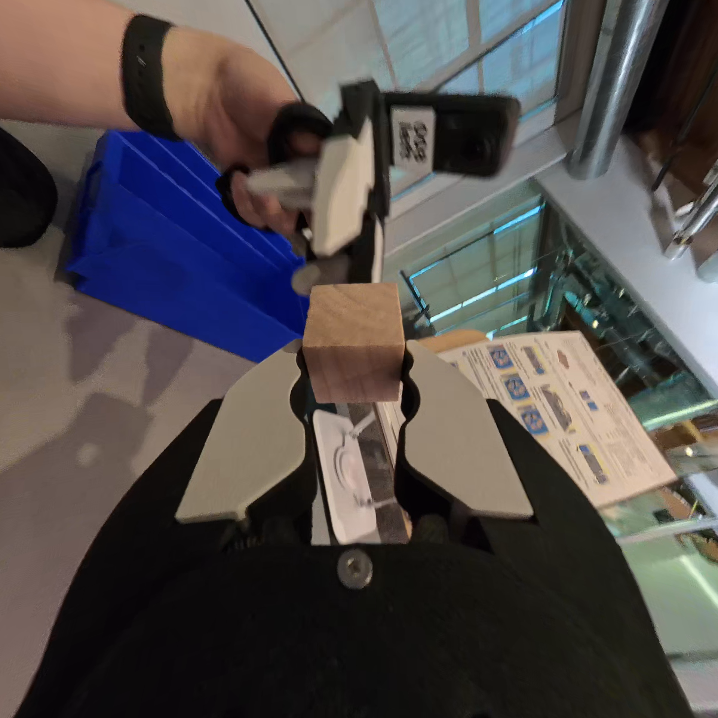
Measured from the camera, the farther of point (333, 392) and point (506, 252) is point (506, 252).
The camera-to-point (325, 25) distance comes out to 2.06 meters.
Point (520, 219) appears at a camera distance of 4.16 meters.
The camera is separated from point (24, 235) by 0.25 meters.
